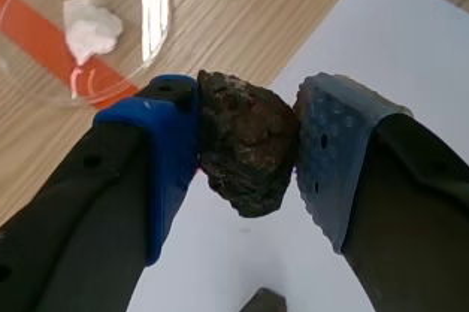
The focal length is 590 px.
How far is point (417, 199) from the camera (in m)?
0.10
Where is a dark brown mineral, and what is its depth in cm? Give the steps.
Pixel: (248, 127)
Edge pixels: (200, 145), (296, 143)
Size in pixels = sqrt((296 - 200)^2 + (145 - 143)^2) = 96 px
Actual size: about 2.3 cm
Depth = focal length * actual size / size in pixels = 590 * 2.3 / 96 = 14.1 cm
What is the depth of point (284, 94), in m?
0.26
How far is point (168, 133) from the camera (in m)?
0.12
